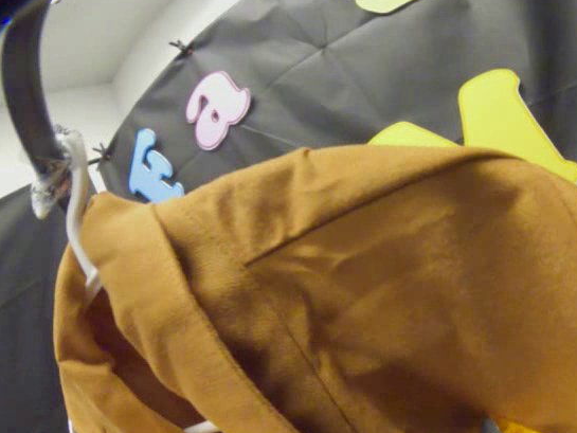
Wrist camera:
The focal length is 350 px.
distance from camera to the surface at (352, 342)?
9.8 centimetres
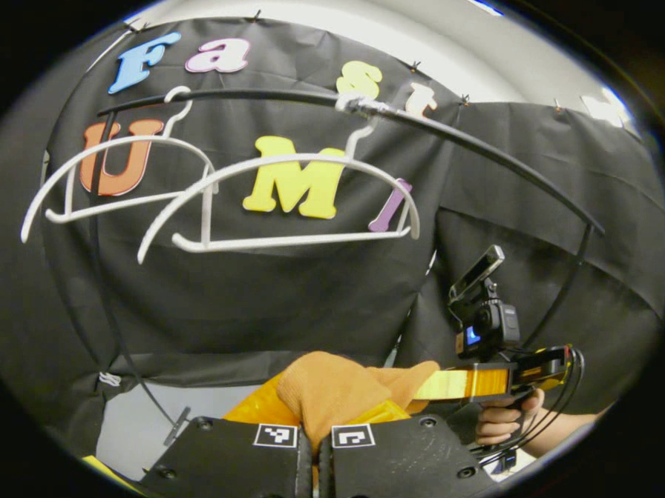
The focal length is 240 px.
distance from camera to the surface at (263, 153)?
59.5 centimetres
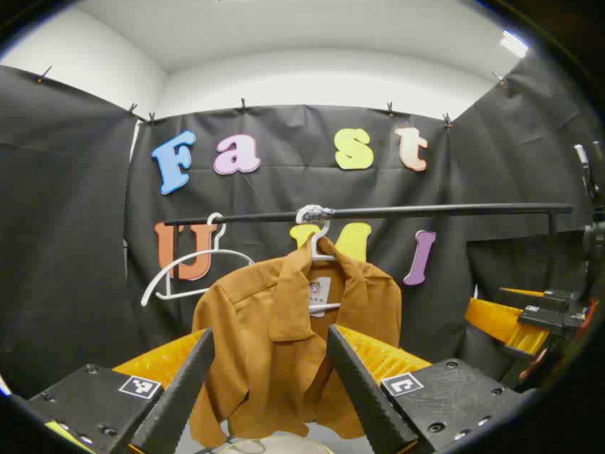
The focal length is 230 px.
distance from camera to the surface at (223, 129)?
97.3 centimetres
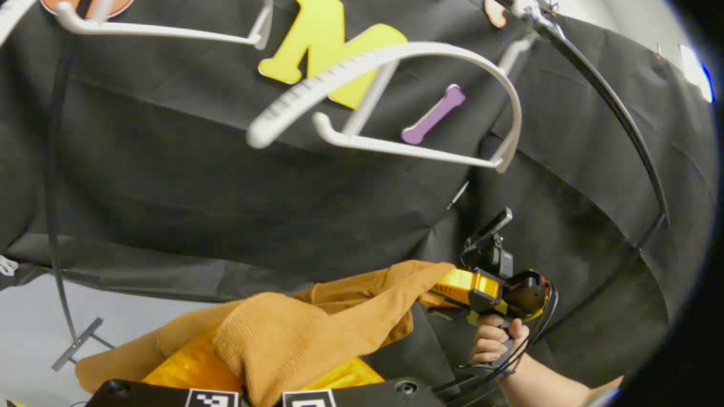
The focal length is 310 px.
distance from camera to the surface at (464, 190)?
98.9 centimetres
